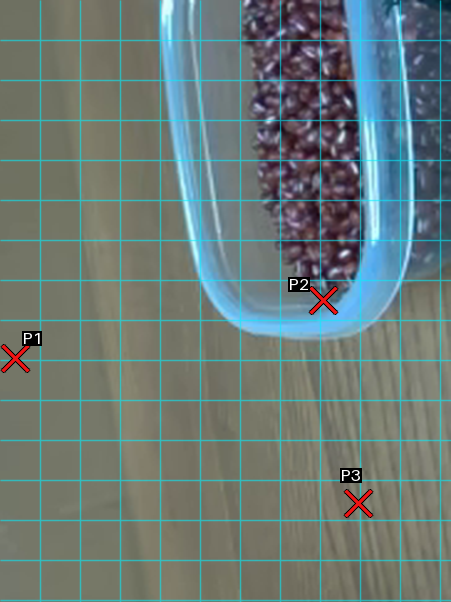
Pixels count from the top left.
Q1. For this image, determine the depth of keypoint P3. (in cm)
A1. 39.2 cm

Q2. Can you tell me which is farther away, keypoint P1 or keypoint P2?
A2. keypoint P1

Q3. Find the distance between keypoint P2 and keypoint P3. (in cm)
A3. 12.8 cm

